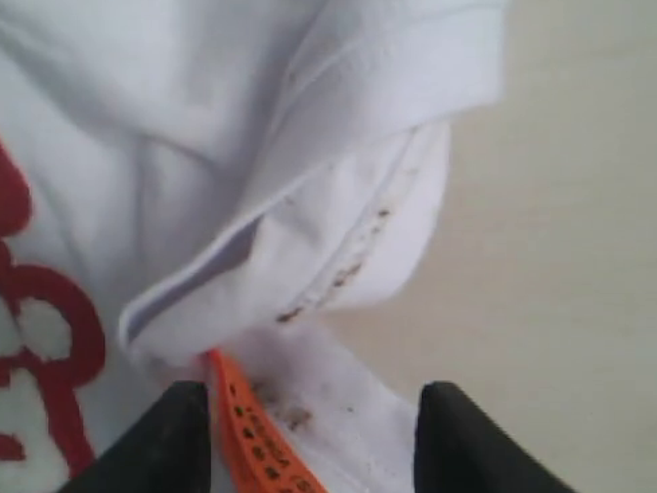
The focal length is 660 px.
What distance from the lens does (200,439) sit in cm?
10.8

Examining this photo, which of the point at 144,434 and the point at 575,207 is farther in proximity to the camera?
the point at 575,207

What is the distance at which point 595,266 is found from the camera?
0.143 metres

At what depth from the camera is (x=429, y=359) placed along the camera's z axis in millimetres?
161

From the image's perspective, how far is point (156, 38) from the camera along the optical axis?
0.144 metres

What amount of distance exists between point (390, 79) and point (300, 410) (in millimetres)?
79

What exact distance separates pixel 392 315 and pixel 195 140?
62 millimetres

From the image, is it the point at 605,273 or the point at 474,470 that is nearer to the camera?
the point at 474,470

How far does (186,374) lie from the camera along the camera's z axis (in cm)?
14.9

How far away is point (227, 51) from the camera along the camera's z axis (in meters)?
0.142

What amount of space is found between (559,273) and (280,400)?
6.8 cm

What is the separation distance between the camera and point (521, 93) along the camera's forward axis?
137mm

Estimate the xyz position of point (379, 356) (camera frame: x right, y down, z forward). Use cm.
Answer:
(1.3, 2.7, 16.4)

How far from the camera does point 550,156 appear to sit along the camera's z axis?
0.139 meters

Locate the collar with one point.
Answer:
(316, 229)

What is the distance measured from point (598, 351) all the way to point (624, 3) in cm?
7.2

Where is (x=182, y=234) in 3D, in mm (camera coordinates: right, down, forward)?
(-34, -3, 153)

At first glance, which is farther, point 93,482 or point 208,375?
point 208,375

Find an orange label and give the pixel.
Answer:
[274,476]
